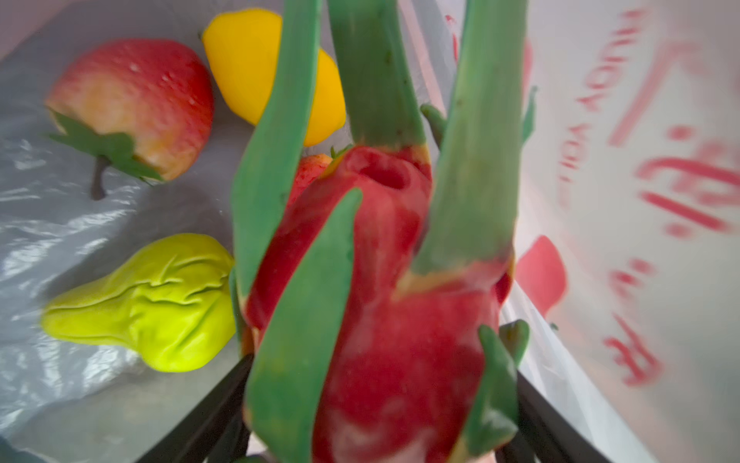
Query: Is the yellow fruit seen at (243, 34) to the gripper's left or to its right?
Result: left
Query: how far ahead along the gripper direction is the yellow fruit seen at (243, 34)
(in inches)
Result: 4.0
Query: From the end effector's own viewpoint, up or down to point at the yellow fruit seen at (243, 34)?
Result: up
